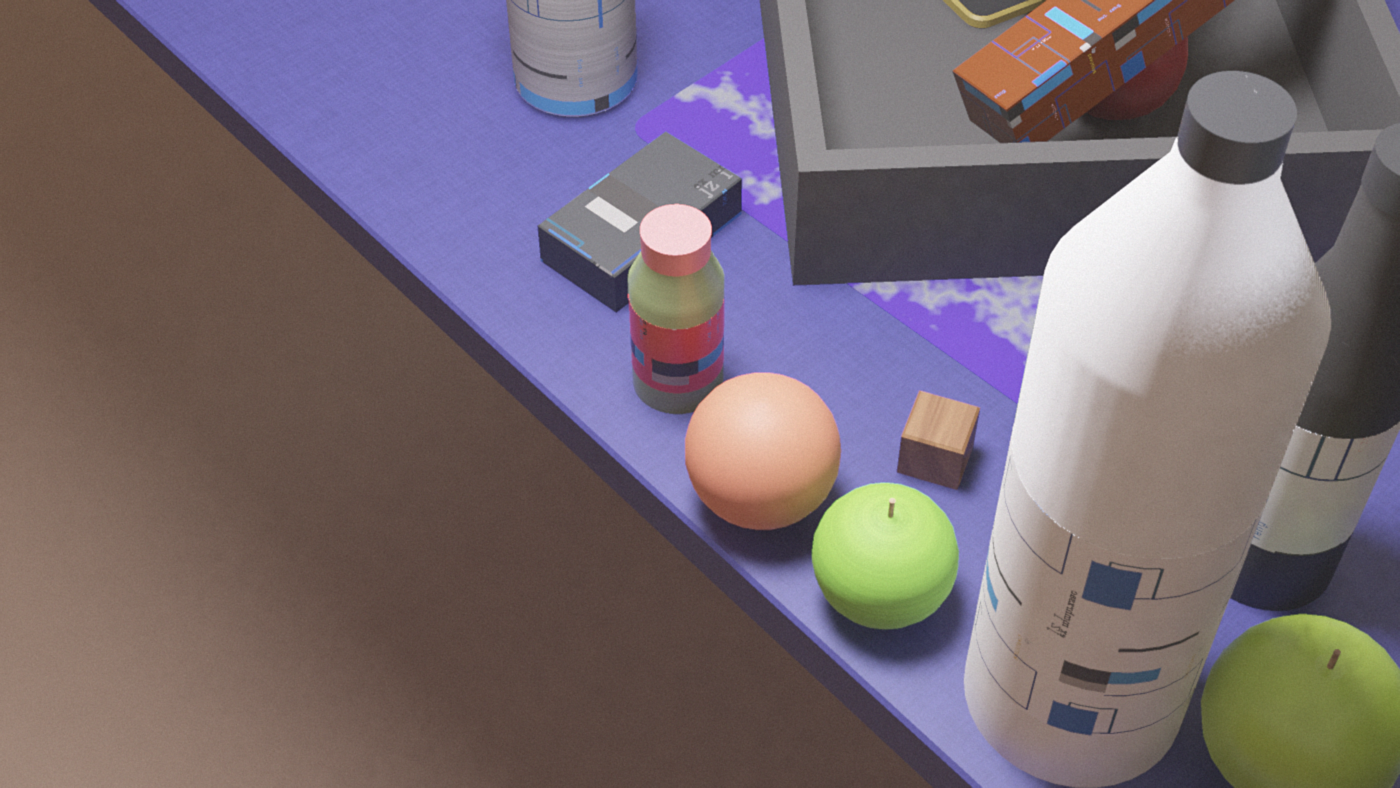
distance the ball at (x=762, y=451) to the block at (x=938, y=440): 0.089 metres
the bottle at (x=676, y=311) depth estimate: 0.801 metres
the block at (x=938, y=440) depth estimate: 0.807 metres
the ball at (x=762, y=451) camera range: 0.763 metres
